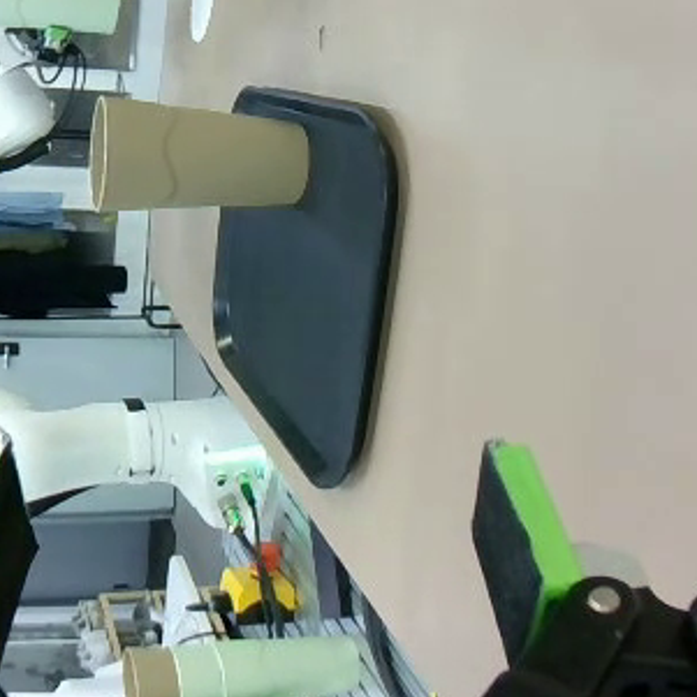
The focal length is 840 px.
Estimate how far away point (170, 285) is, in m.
1.09
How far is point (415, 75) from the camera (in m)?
0.48
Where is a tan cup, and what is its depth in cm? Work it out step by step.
Position in the image: (193, 153)
Edges: (199, 109), (199, 207)
Apparent size = 207 − 109 = 98 px
Physical size ≈ 7.1 cm
Depth = focal length × physical size ÷ apparent size = 840 × 7.1 ÷ 98 = 60.9 cm
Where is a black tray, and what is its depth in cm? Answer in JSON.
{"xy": [306, 281], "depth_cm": 62.3}
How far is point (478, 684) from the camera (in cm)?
38.3
